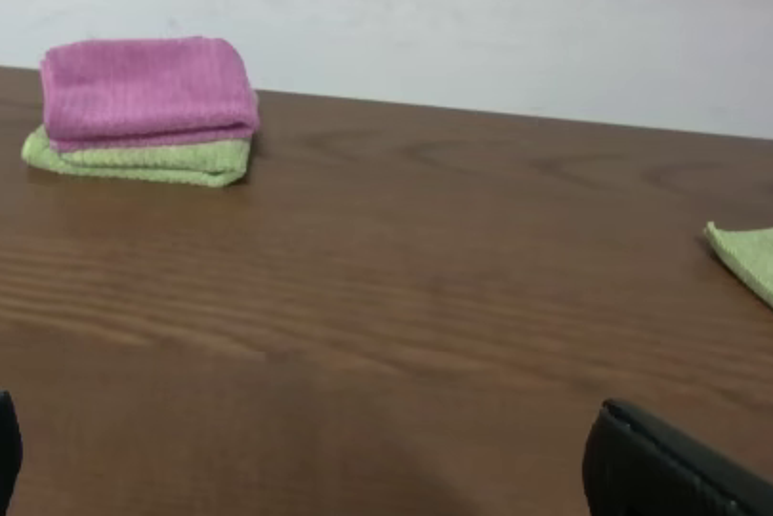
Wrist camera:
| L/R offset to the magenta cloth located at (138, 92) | Left by 12.0 centimeters. |
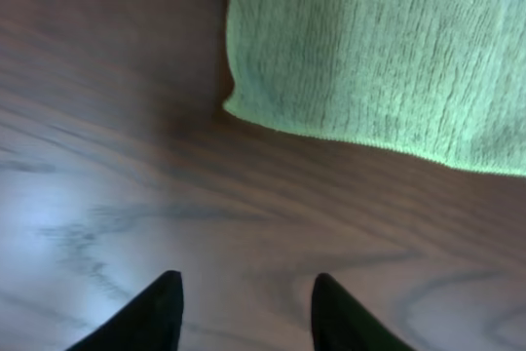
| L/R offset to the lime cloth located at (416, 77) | Right by 10.1 centimeters. |
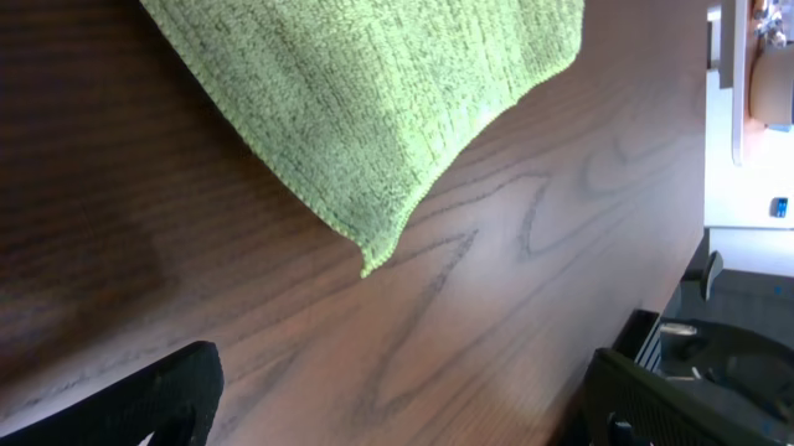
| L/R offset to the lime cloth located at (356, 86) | Left by 1.5 centimeters. |
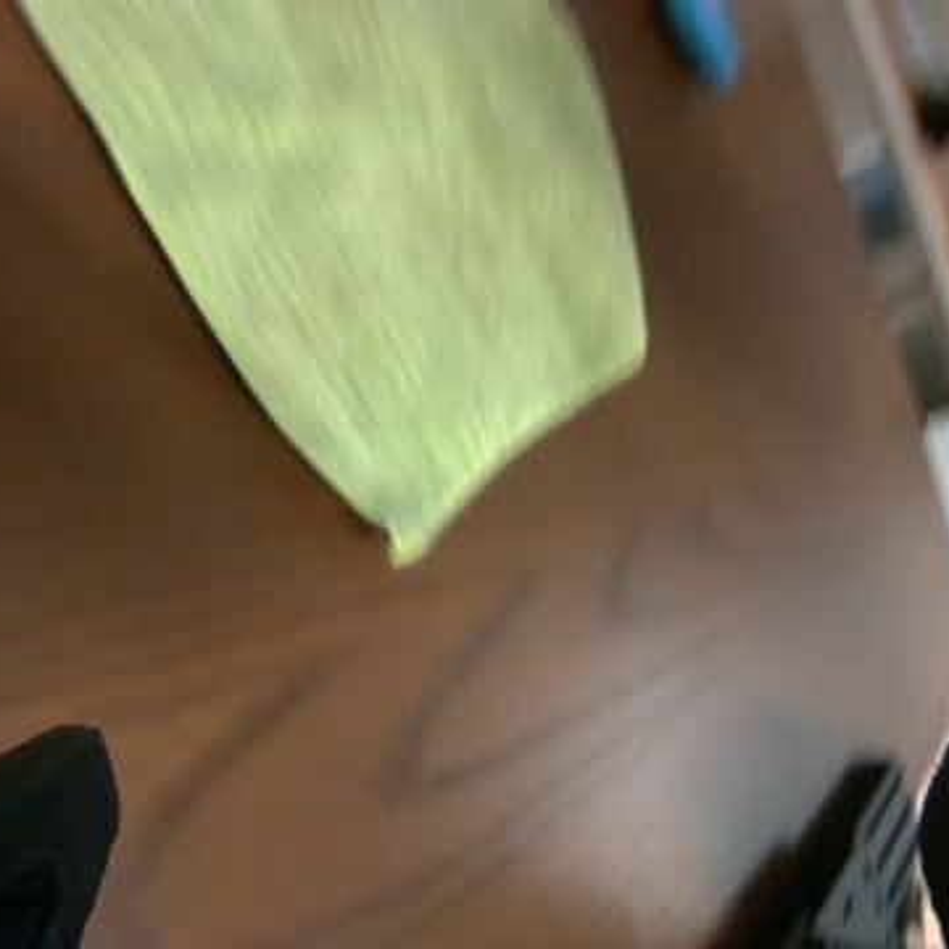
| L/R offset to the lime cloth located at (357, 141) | Left by 5.8 centimeters. |
